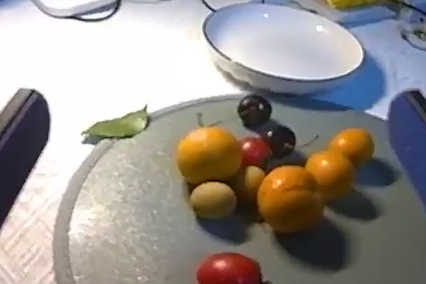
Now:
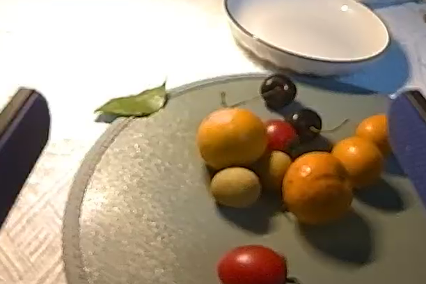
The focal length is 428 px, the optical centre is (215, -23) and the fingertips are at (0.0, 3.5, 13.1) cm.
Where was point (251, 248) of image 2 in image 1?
[226, 255]
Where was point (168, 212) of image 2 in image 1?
[150, 225]
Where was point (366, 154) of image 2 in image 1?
[337, 167]
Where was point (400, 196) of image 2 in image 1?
[373, 205]
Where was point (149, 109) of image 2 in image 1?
[132, 131]
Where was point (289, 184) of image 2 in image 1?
[263, 196]
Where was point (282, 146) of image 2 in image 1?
[256, 161]
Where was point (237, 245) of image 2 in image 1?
[213, 253]
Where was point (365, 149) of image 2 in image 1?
[337, 161]
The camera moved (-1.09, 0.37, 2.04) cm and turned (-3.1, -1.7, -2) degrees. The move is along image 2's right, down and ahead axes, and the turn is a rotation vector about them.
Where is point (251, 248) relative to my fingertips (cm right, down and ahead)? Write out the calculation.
Match in image 1: (226, 255)
Lens distortion: too large to triangulate
Depth by eye ~ 17.4 cm
Right of the camera ~ 1.7 cm
Down from the camera ~ 13.0 cm
From the fingertips = (right, down, depth) - fingertips = (1.7, 13.0, 17.4) - (0.0, 3.5, 13.1) = (1.7, 9.5, 4.3) cm
Between the fingers? no
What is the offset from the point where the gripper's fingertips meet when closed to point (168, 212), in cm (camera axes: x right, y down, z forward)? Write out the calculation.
Match in image 1: (150, 225)
Lens distortion: too large to triangulate
Depth by eye ~ 21.8 cm
Right of the camera ~ -2.7 cm
Down from the camera ~ 13.5 cm
From the fingertips = (right, down, depth) - fingertips = (-2.7, 13.5, 21.8) - (0.0, 3.5, 13.1) = (-2.7, 10.0, 8.7) cm
Between the fingers? no
